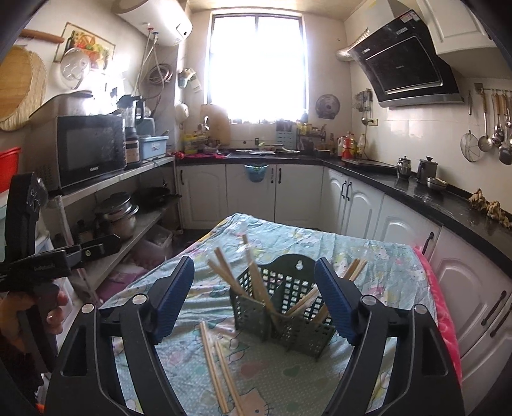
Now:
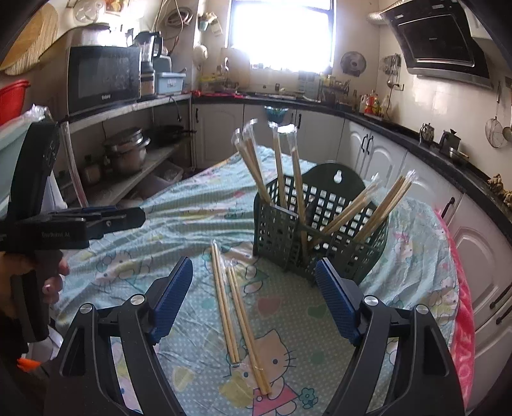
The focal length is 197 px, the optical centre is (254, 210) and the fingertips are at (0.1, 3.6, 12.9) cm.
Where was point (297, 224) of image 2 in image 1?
[265, 310]
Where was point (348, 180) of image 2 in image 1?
[309, 265]
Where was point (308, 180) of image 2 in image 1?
[274, 268]
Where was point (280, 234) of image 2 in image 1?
[256, 312]
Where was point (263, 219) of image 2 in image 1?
[239, 304]
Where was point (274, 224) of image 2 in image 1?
[249, 306]
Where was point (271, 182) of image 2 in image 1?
[242, 273]
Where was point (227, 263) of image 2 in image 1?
[214, 338]
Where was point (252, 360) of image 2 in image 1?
[239, 411]
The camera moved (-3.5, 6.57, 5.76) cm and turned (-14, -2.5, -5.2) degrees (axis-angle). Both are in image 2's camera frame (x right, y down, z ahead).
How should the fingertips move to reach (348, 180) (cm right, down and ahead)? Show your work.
Match in image 1: (309, 265)
Lens distortion: too large to triangulate
Depth ≈ 24.5 cm
Right of the camera ≈ 13.0 cm
Down from the camera ≈ -4.1 cm
From the fingertips = (right, down, depth) - fingertips = (13.0, -4.1, 24.5) - (0.1, 3.6, 12.9) = (12.9, -7.7, 11.6) cm
If I closed now, would that point be between the fingertips? no
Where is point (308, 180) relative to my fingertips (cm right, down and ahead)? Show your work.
Match in image 1: (274, 268)
Lens distortion: too large to triangulate
Depth ≈ 28.2 cm
Right of the camera ≈ 8.0 cm
Down from the camera ≈ -4.5 cm
From the fingertips = (right, down, depth) - fingertips = (8.0, -4.5, 28.2) - (0.1, 3.6, 12.9) = (7.9, -8.1, 15.3) cm
If I closed now, would that point be between the fingertips? no
